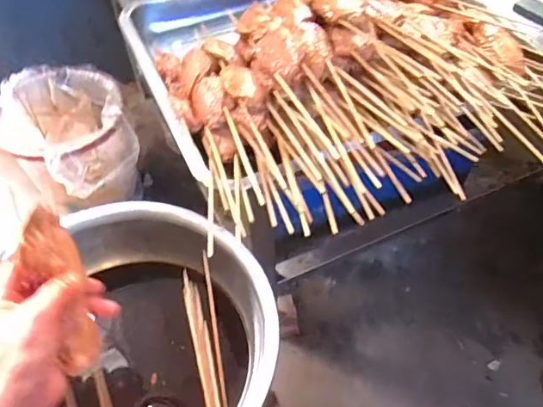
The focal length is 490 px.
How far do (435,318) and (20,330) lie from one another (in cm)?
77.7

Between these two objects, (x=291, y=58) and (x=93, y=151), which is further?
(x=93, y=151)

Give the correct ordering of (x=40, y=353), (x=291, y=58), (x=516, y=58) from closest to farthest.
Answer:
(x=40, y=353) < (x=291, y=58) < (x=516, y=58)

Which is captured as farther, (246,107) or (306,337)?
(306,337)

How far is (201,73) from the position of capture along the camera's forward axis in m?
0.517

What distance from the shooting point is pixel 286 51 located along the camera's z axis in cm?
46.0

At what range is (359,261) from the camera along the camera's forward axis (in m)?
1.033

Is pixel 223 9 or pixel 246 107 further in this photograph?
pixel 223 9

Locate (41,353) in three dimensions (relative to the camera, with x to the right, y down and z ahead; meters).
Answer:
(-0.172, 0.113, 0.372)

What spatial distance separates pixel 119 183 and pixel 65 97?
0.199 m

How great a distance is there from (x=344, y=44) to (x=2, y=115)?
2.464ft

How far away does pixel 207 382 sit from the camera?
0.440 metres

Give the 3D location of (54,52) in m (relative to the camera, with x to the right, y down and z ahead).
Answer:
(-0.488, -0.338, 1.184)

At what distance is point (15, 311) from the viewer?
38.3cm

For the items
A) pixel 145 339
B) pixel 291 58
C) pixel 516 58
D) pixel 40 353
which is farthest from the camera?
pixel 145 339

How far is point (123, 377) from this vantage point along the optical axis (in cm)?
60.2

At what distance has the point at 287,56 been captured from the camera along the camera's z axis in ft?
1.490

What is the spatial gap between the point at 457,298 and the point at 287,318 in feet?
1.116

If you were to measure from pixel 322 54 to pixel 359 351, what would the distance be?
1.977 feet

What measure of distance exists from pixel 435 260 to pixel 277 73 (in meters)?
0.673

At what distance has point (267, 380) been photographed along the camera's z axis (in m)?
0.525

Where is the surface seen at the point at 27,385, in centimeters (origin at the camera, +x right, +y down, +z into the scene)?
(-17.6, 13.3, 35.6)

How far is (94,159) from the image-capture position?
0.945m
